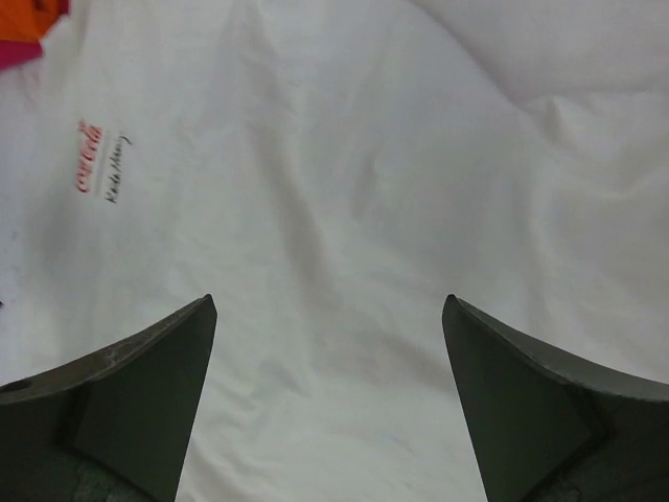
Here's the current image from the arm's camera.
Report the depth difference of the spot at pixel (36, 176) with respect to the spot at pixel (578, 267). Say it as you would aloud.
Six inches.
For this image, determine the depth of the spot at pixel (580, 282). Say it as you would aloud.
Nine inches.
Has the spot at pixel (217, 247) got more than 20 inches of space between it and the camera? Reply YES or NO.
NO.
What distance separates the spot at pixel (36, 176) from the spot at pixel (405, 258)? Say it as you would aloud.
Fourteen inches.
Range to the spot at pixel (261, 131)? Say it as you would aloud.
Twelve inches.
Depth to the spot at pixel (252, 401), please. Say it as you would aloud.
Twelve inches.
